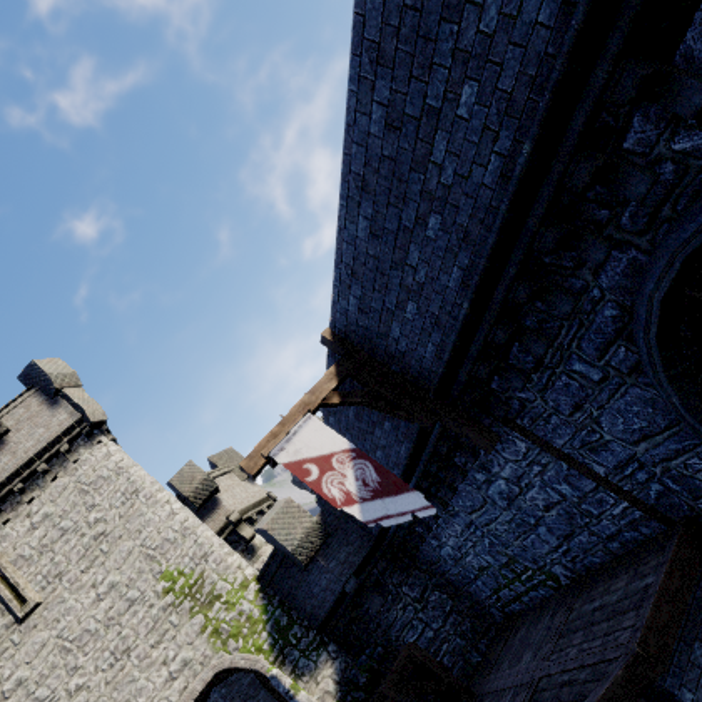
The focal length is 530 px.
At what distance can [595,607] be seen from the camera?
10435 mm

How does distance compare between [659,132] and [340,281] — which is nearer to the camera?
[659,132]

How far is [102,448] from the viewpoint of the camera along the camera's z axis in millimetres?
20278

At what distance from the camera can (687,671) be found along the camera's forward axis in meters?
8.27

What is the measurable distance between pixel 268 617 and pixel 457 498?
8274mm

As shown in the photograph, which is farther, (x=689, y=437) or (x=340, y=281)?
(x=340, y=281)

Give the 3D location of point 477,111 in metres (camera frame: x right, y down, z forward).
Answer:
(1.42, -2.75, 6.22)

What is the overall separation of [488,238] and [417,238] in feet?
3.93

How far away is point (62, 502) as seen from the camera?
1892cm

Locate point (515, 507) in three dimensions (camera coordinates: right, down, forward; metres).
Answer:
(3.58, 3.45, 12.21)

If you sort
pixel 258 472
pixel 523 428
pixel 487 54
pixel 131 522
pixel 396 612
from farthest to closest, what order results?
pixel 131 522
pixel 396 612
pixel 523 428
pixel 258 472
pixel 487 54

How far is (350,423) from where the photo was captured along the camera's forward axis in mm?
13449

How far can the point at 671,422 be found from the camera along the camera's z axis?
8.14m

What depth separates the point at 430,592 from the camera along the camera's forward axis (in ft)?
58.0

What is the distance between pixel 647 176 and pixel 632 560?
7.33 meters

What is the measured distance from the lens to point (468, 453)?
1165cm

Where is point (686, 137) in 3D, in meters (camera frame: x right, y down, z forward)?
(3.36, -2.16, 5.66)

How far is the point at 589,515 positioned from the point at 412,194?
7265mm

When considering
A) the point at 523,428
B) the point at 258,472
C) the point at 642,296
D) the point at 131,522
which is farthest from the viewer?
the point at 131,522

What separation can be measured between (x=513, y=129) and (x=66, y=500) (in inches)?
768

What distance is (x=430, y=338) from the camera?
9.41 metres

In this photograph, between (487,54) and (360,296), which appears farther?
(360,296)

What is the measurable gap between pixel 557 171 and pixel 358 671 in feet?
52.3
